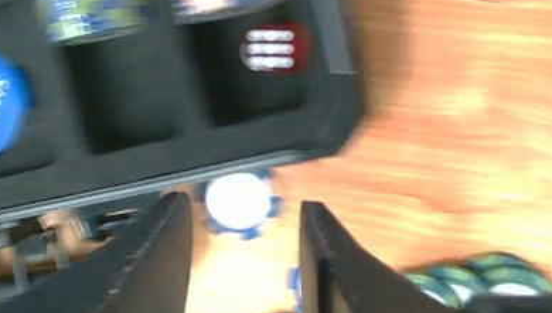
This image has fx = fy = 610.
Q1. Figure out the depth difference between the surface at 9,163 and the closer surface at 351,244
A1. roughly 14.9 cm

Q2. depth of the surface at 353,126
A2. roughly 20.9 cm

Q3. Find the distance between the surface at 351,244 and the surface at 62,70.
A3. roughly 16.3 cm

